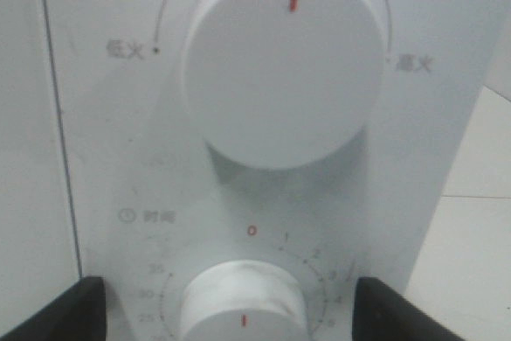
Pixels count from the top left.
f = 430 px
The white dial at (280, 80) — how much sideways and how much up or down to line up?
A: 8 mm right / 63 mm down
B: 8 mm right / 63 mm up
B: 8 mm right / 63 mm up
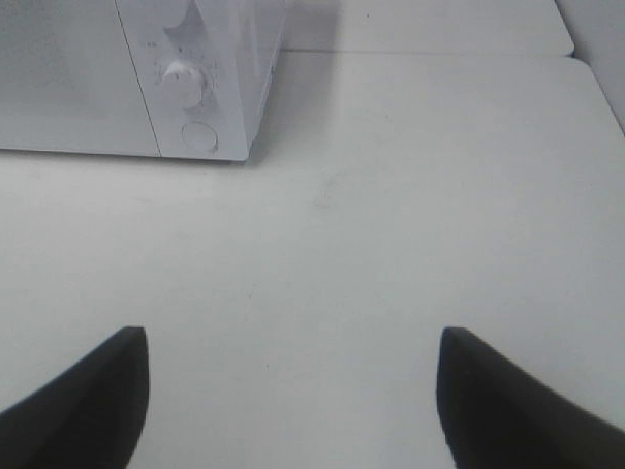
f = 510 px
The round button at (183, 82) — how much sideways and how much up or down to line up?
A: 89 mm right / 31 mm up
B: 89 mm right / 31 mm down
C: 89 mm left / 31 mm down
D: 89 mm left / 31 mm up
D: 89 mm left / 31 mm up
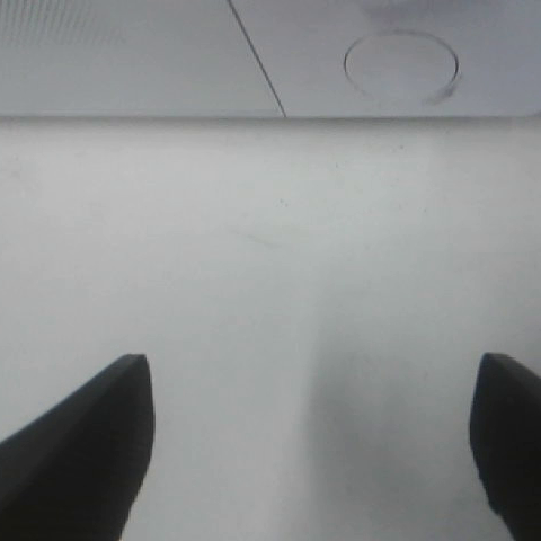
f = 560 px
The round button — how much sideways and how much up or down to line up?
A: 28 mm left / 63 mm down
B: 28 mm right / 63 mm up
C: 28 mm right / 63 mm down
D: 28 mm left / 63 mm up
B: 28 mm right / 63 mm up
